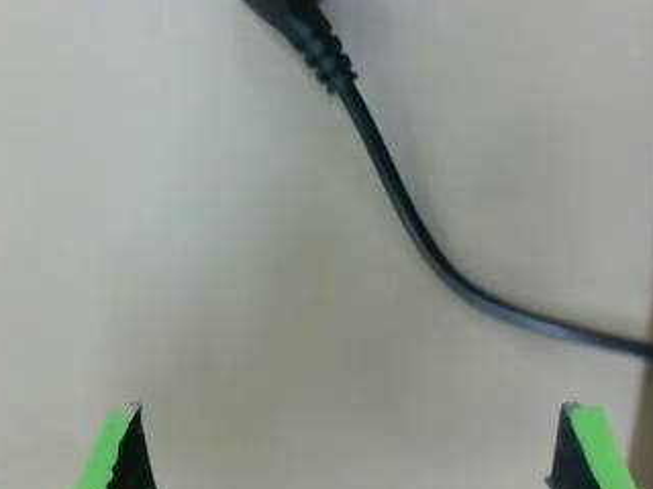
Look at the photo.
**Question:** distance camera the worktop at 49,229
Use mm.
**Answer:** Roughly 259 mm.

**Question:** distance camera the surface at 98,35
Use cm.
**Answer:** Roughly 25.3 cm.

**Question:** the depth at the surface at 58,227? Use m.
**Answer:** Roughly 0.259 m.

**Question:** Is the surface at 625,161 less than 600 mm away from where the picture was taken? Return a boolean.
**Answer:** True

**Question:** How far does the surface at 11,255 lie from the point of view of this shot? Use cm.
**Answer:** Roughly 25.9 cm.

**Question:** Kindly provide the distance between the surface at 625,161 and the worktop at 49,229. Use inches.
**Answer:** Roughly 8.6 in.

